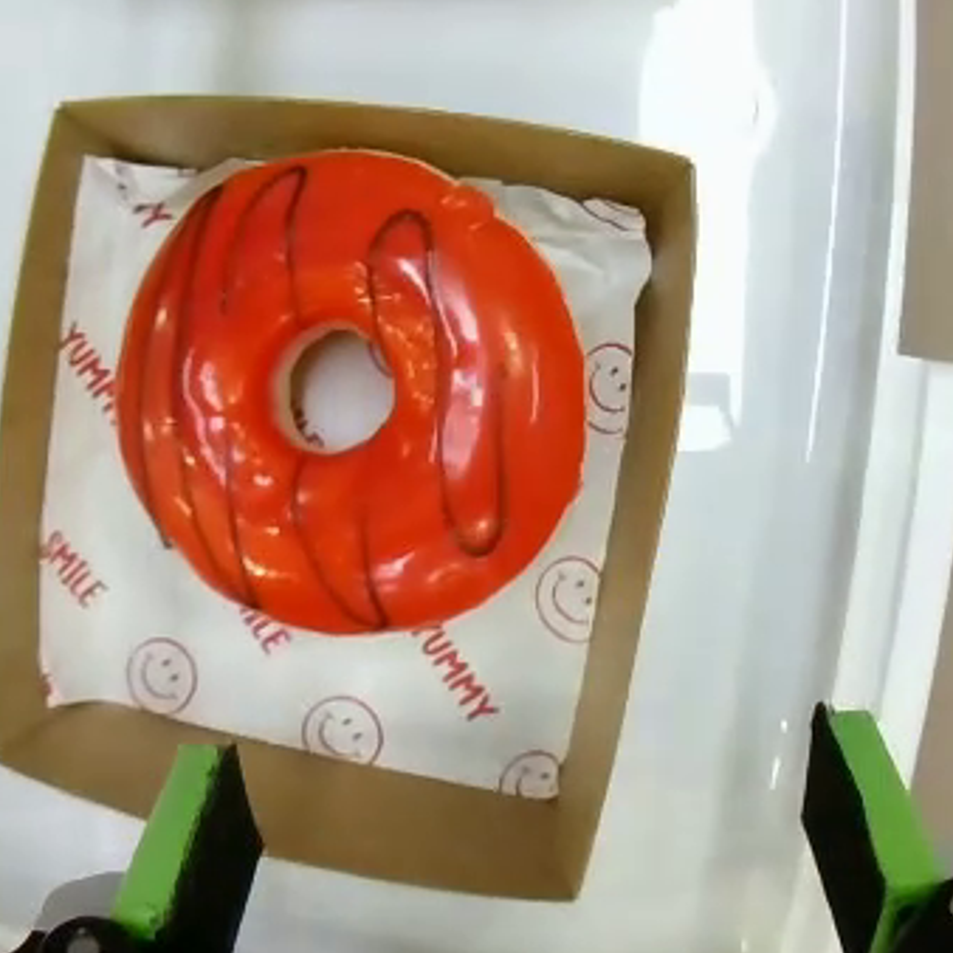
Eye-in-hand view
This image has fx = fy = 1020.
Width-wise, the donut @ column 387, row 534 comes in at 0.089 metres.
